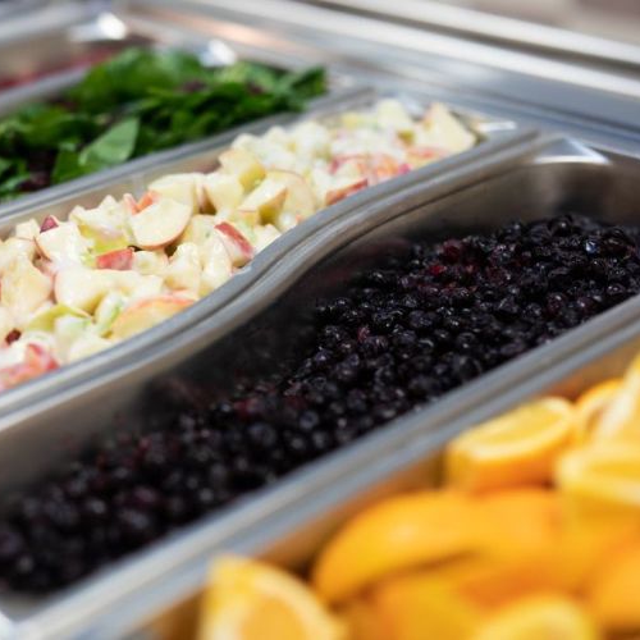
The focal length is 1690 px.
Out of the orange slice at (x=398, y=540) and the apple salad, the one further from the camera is the apple salad.
